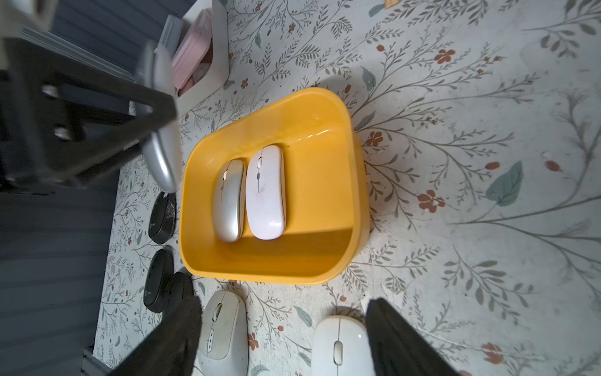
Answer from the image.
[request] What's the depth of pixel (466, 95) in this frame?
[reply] It's about 21.0 cm away.
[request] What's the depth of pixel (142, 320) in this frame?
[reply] It's about 44.1 cm away.
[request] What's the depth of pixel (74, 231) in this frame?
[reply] It's about 55.6 cm away.
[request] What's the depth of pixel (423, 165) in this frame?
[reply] It's about 22.0 cm away.
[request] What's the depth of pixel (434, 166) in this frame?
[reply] It's about 21.5 cm away.
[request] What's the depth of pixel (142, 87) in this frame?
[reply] It's about 14.0 cm away.
